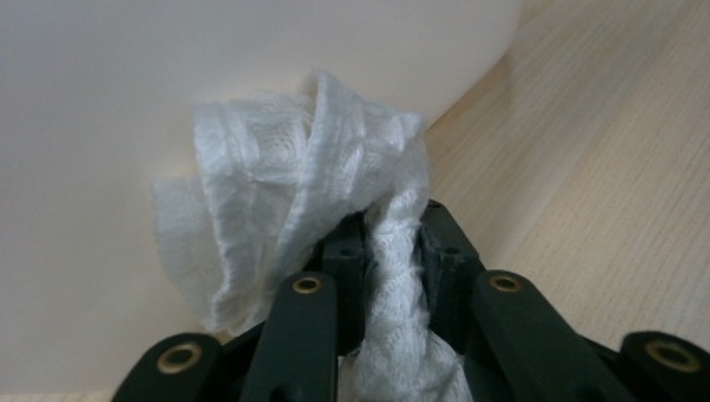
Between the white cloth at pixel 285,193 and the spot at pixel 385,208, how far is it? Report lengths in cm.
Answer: 2.6
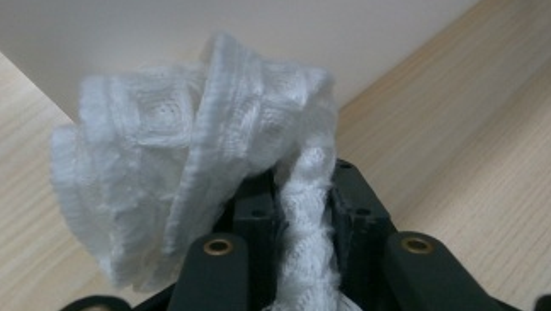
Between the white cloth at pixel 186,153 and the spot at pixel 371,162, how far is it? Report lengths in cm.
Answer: 9.6
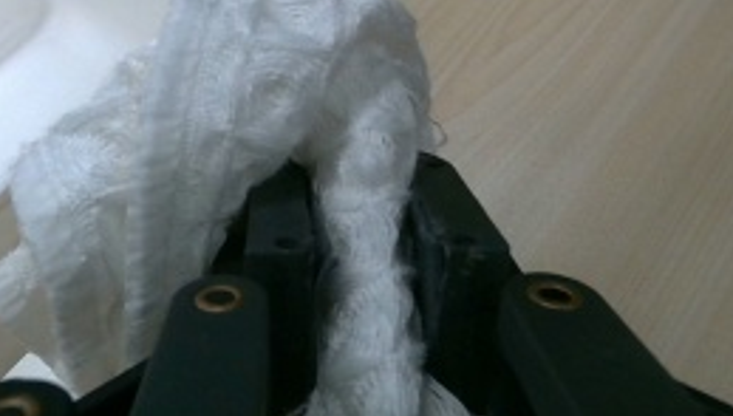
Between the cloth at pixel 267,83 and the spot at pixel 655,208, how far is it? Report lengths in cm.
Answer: 18.9
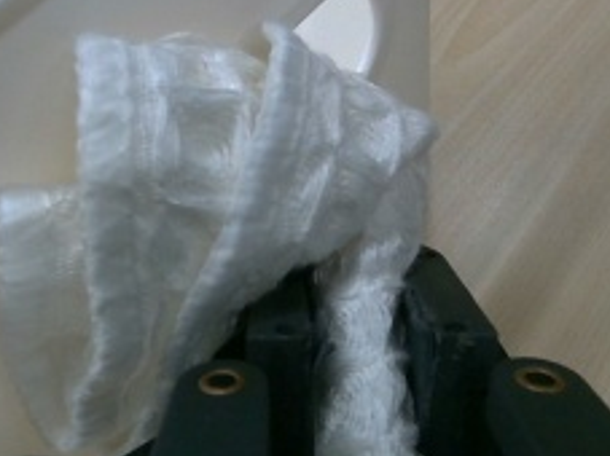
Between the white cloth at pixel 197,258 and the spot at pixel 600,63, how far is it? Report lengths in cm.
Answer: 20.1
